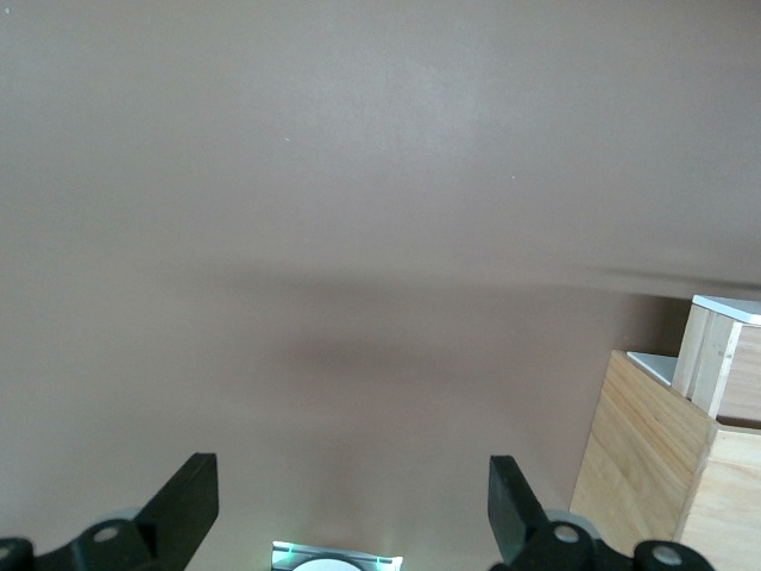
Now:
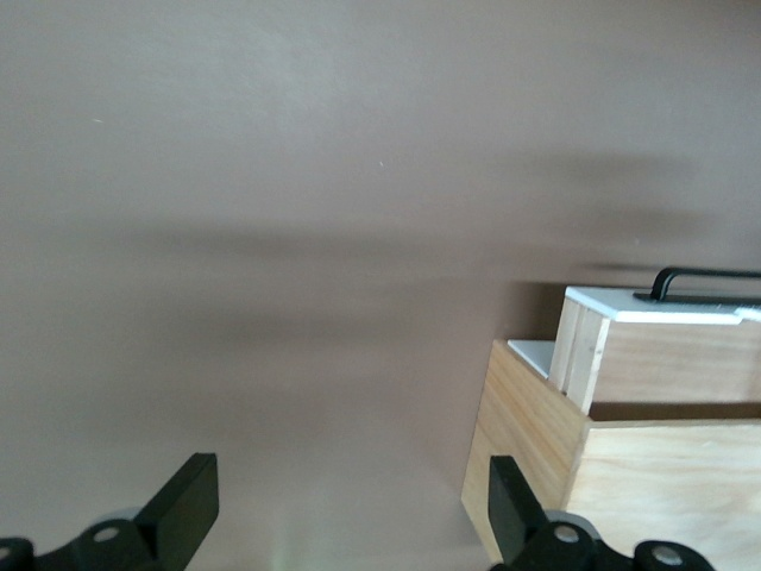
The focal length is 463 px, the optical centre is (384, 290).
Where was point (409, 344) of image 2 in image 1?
[527, 347]
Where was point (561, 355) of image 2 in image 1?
[686, 361]
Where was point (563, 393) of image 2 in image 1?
[687, 398]
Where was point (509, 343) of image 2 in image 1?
[629, 353]
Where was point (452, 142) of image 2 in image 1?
[581, 159]
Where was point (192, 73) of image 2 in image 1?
[361, 100]
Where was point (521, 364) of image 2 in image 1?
[641, 372]
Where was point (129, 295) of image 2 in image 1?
[291, 281]
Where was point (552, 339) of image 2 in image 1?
[675, 354]
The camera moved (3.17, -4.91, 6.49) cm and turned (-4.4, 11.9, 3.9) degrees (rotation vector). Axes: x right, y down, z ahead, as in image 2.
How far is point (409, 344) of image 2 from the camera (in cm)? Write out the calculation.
In image 1: (527, 347)
Lens distortion: small
Corrected for the turn = (527, 347) rotated by (4.4, -11.9, -3.9) degrees = (428, 303)
Parallax in y = 303 - 344 = -41 px
Pixels from centre = 303 - 290 = 13 px
Depth = (focal length × move down - pixels from centre × move ahead) / parallax = (463 × (-4.91) - 13 × 6.49) / (-41) = (-2273.33 - 84.37) / (-41) = -2357.7 / (-41) = 57.5 cm
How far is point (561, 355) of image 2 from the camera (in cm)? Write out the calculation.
In image 1: (686, 361)
Lens distortion: small
Corrected for the turn = (686, 361) rotated by (4.4, -11.9, -3.9) degrees = (565, 304)
Parallax in y = 304 - 355 = -51 px
Pixels from centre = 304 - 290 = 14 px
Depth = (focal length × move down - pixels from centre × move ahead) / parallax = (463 × (-4.91) - 14 × 6.49) / (-51) = (-2273.33 - 90.86) / (-51) = -2364.19 / (-51) = 46.4 cm
